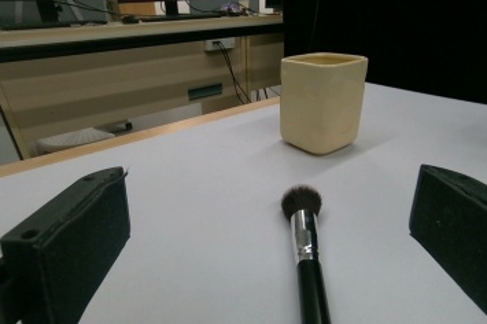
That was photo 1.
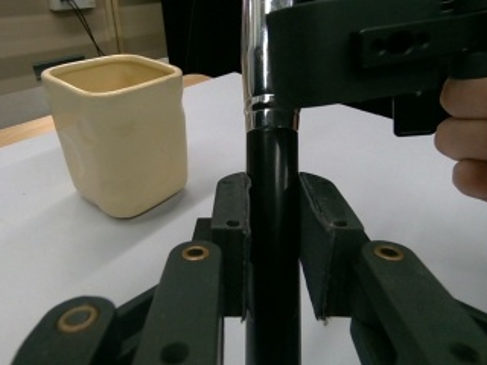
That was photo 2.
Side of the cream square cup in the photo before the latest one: right.
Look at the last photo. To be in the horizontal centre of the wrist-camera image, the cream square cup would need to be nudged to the right.
